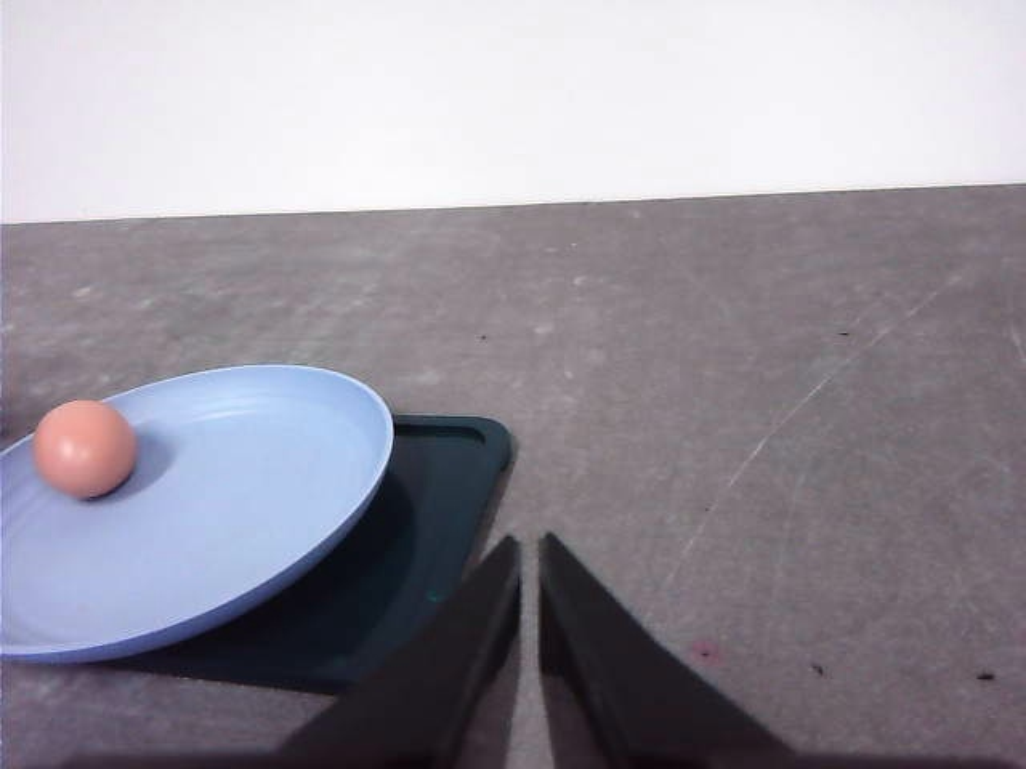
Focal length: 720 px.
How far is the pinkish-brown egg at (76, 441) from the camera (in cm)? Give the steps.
True span ≈ 4.5 cm
Edge pixels: (48, 412), (119, 484)
Apparent span = √((119 − 48)² + (484 − 412)²) = 101 px
Distance = focal length × true span / apparent span = 720 × 4.5 / 101 = 32.1 cm
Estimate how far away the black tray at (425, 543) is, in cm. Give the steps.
True span ≈ 16.5 cm
Edge pixels: (221, 680), (511, 434)
Apparent span = √((511 − 221)² + (680 − 434)²) = 380 px
Distance = focal length × true span / apparent span = 720 × 16.5 / 380 = 31.3 cm
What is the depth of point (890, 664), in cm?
24.6
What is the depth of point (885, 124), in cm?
63.4
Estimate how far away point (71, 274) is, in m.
0.646
